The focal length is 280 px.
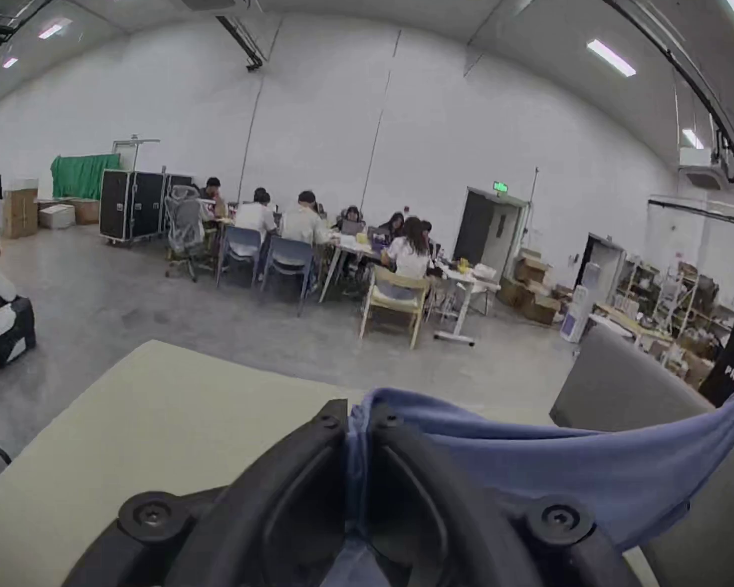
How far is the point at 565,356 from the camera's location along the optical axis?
131.74 inches

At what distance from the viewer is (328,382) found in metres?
1.953

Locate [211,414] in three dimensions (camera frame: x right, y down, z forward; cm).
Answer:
(-51.8, 41.4, 81.2)

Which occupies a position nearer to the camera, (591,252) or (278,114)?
(278,114)

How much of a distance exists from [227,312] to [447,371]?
2.166 m

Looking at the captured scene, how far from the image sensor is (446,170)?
17.075ft

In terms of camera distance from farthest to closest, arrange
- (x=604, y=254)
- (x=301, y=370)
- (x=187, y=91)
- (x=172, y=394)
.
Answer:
(x=604, y=254) > (x=187, y=91) > (x=301, y=370) > (x=172, y=394)

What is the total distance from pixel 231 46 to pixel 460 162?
5684 mm

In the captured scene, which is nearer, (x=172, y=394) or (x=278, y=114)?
(x=172, y=394)

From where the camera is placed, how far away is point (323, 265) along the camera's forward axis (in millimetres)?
3575

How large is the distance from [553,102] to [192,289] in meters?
7.961

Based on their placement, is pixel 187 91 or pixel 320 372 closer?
pixel 320 372

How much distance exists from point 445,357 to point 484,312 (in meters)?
2.164

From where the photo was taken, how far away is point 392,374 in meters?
2.238

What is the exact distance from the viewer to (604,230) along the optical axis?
18.559 feet

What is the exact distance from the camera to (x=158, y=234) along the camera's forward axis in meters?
4.354

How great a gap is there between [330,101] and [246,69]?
207.1 centimetres

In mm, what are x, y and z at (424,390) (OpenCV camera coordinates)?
(452, 755, 2107)

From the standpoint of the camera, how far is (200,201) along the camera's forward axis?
287.3 centimetres

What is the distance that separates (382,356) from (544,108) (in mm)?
6572

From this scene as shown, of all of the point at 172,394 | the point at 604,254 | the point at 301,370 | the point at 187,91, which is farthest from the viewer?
the point at 604,254

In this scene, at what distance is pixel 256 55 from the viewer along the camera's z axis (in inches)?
155.67

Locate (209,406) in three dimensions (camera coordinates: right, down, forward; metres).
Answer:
(-0.543, 0.400, 0.844)
